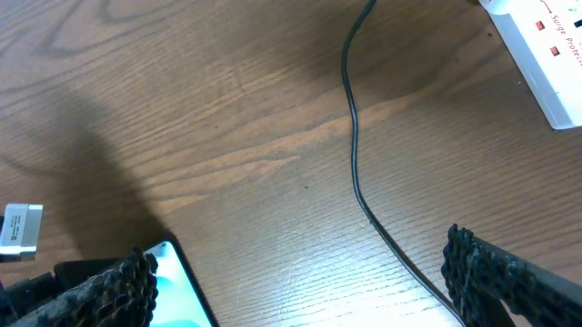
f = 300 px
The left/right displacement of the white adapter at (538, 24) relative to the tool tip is 188 mm right.
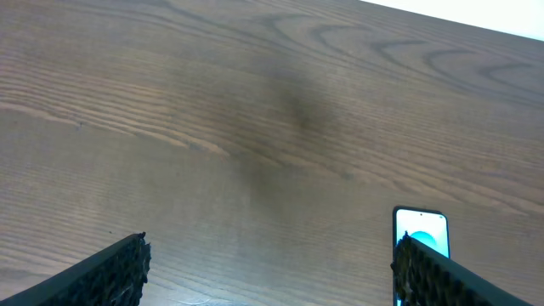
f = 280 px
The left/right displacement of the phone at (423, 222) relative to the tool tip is 207 mm right.
